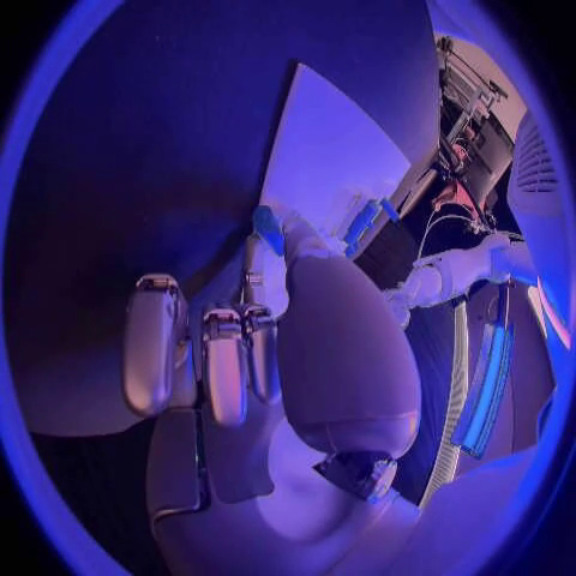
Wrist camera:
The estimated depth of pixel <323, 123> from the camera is 8.3cm.
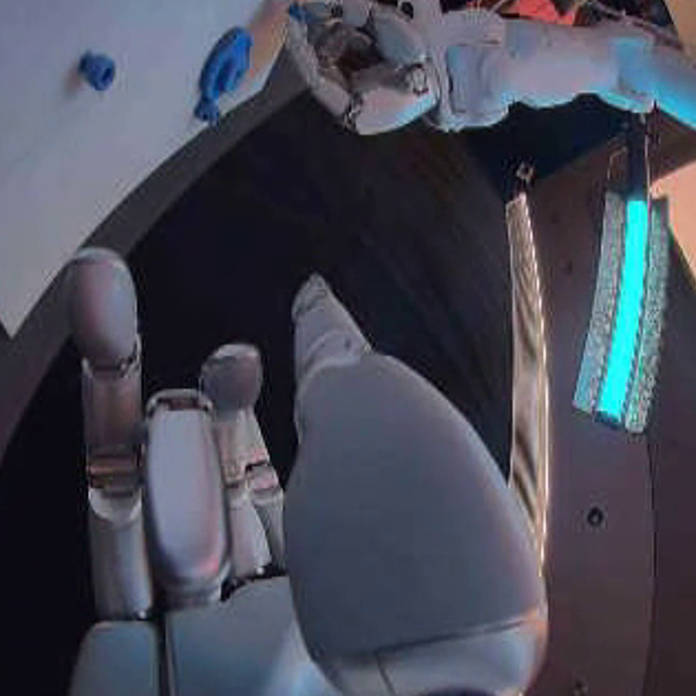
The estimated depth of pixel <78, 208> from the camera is 15.3cm.
